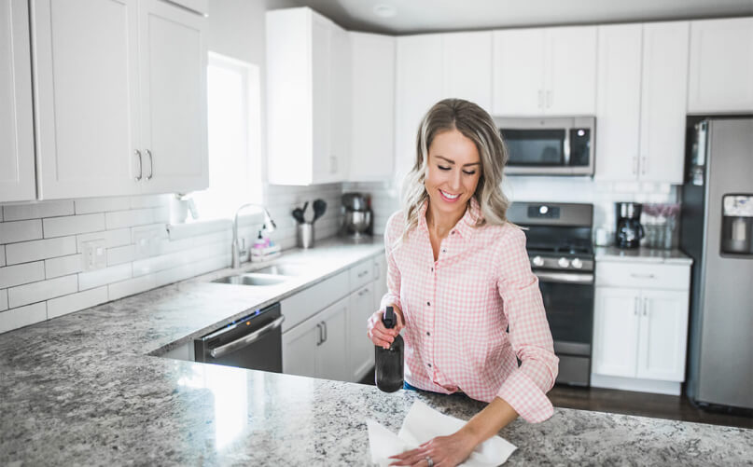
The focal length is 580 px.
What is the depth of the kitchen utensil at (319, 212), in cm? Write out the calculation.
Edges: (316, 199), (315, 221)
True size ≈ 16.4 cm
Apparent size = sqrt((316 - 315)^2 + (221 - 199)^2) = 22 px
Depth = focal length * true size / apparent size = 580 * 16.4 / 22 = 432.4 cm
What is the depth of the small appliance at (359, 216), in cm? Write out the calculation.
Edges: (357, 192), (357, 236)
True size ≈ 36.3 cm
Apparent size = 236 - 192 = 44 px
Depth = focal length * true size / apparent size = 580 * 36.3 / 44 = 478.5 cm
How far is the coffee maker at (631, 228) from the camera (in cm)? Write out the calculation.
Edges: (629, 202), (629, 249)
True size ≈ 34.5 cm
Apparent size = 249 - 202 = 47 px
Depth = focal length * true size / apparent size = 580 * 34.5 / 47 = 425.7 cm
